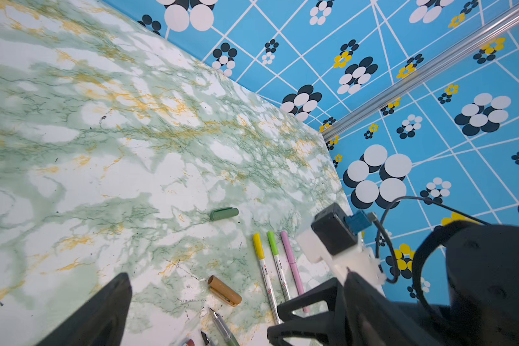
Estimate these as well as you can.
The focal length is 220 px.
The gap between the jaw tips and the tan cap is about twenty-four centimetres.
